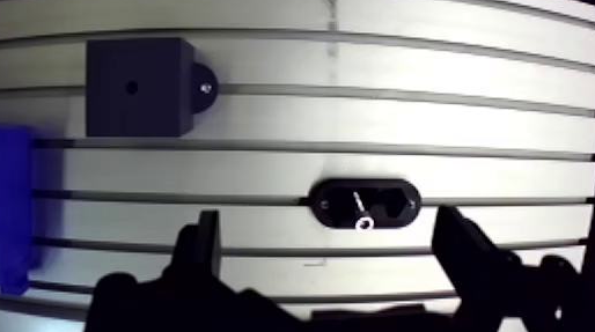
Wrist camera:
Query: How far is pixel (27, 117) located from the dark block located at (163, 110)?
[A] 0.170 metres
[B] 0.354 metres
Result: A
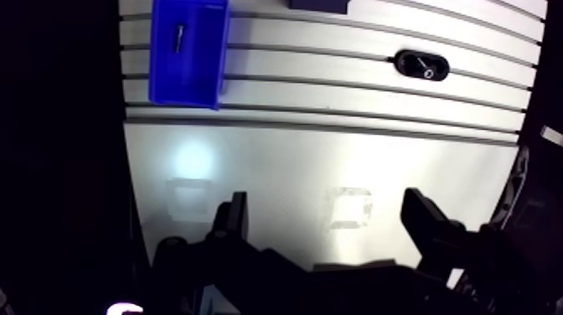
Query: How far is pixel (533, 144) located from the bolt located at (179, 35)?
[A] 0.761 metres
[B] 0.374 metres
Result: A
